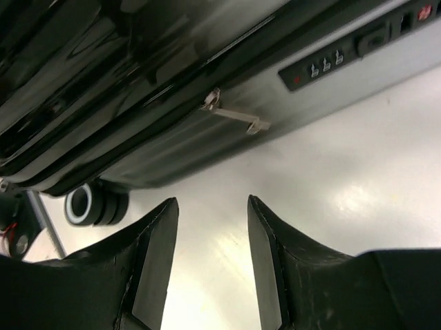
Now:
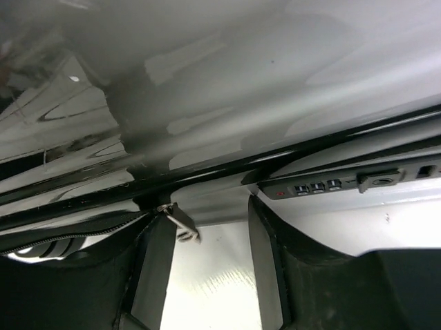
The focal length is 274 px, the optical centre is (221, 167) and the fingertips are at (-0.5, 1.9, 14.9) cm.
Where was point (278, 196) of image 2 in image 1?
[295, 84]
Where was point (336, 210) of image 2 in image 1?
[350, 103]
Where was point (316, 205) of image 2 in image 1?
[332, 96]
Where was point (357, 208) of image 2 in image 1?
[366, 100]
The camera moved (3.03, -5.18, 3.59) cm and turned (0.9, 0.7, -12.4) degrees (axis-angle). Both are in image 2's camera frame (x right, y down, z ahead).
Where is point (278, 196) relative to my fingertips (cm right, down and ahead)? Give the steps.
Same point in image 1: (295, 84)
Lens distortion: small
Corrected for the turn = (295, 84) rotated by (-0.9, -0.7, 12.4) degrees = (307, 106)
Shift in y = 106 - 196 = -90 px
Pixels from centre = 106 - 167 = -61 px
Depth = (focal length * move down - pixels from centre * move ahead) / shift = (274 * (-5.18) - (-61) * 3.59) / (-90) = (-1419.32 - (-218.99)) / (-90) = -1200.33 / (-90) = 13.3 cm
Right of the camera = (x - centre x) * depth / focal length = (278 - 221) * 13.3 / 274 = 2.8 cm
Down from the camera = (y - centre y) * depth / focal length = (196 - 167) * 13.3 / 274 = 1.4 cm
Offset = (right, down, depth) - fingertips = (2.8, 1.4, 13.3) - (-0.5, 1.9, 14.9) = (3.3, -0.5, -1.6) cm
Between the fingers? maybe
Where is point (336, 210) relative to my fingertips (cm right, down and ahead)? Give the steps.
Same point in image 1: (350, 103)
Lens distortion: small
Corrected for the turn = (350, 103) rotated by (-0.9, -0.7, 12.4) degrees = (356, 136)
Shift in y = 136 - 210 = -74 px
Pixels from centre = 136 - 167 = -31 px
Depth = (focal length * move down - pixels from centre * move ahead) / shift = (274 * (-5.18) - (-31) * 3.59) / (-74) = (-1419.32 - (-111.29)) / (-74) = -1308.03 / (-74) = 17.7 cm
Right of the camera = (x - centre x) * depth / focal length = (336 - 221) * 17.7 / 274 = 7.4 cm
Down from the camera = (y - centre y) * depth / focal length = (210 - 167) * 17.7 / 274 = 2.8 cm
Offset = (right, down, depth) - fingertips = (7.4, 2.8, 17.7) - (-0.5, 1.9, 14.9) = (7.9, 0.9, 2.8) cm
Between the fingers? no
